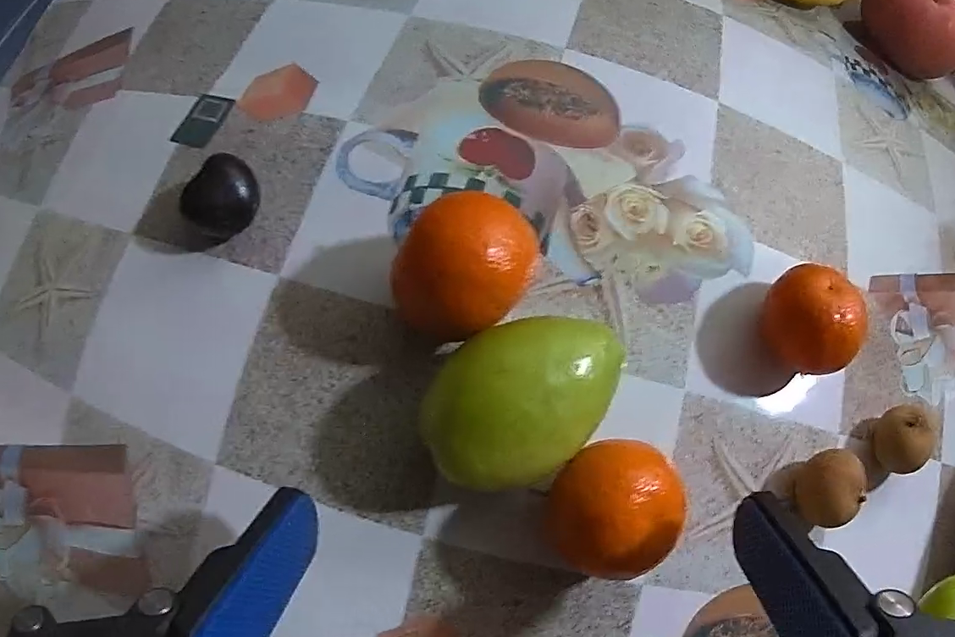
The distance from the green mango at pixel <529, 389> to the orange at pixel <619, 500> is 33 mm.
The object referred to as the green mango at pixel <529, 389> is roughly 53 mm long.
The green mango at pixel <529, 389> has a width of 36 mm.
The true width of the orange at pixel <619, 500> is 36 mm.
